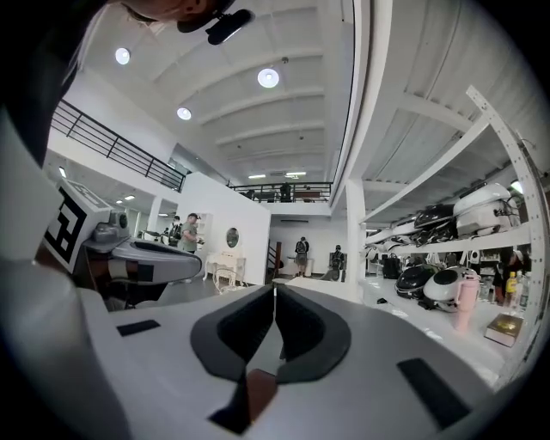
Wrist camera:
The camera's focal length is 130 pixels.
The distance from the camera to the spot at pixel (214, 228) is 356 cm.
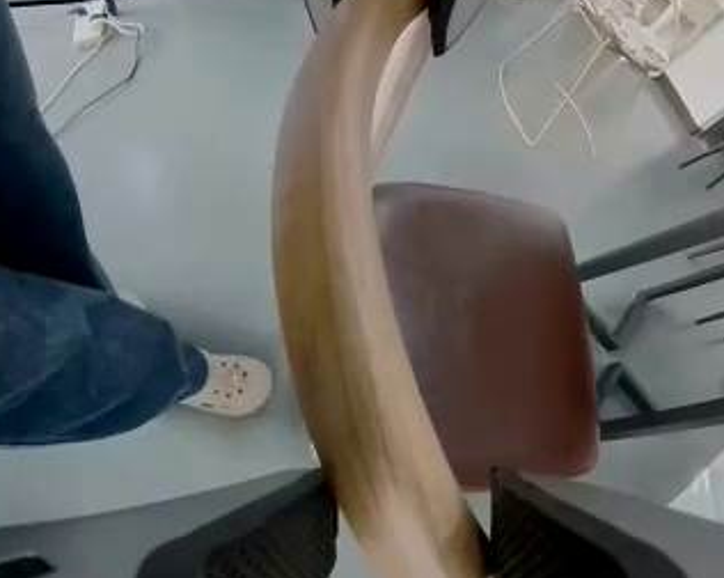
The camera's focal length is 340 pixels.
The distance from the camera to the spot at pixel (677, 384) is 93 cm.
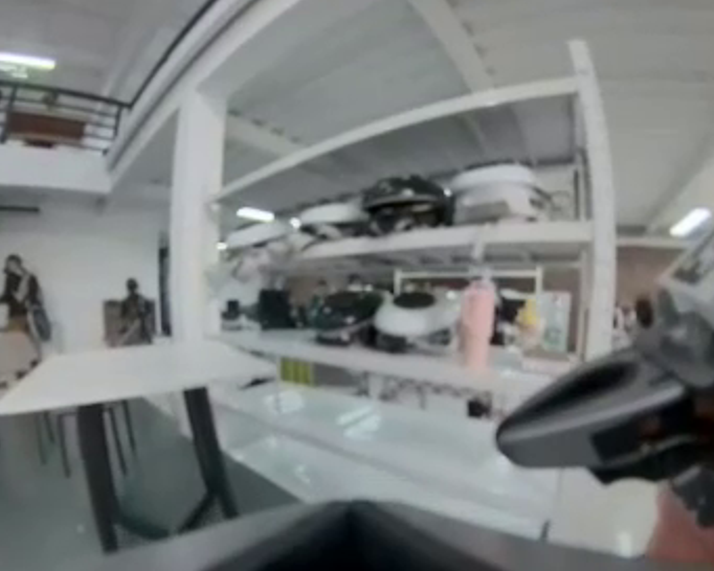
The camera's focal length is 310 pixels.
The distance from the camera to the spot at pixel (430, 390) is 198 cm.
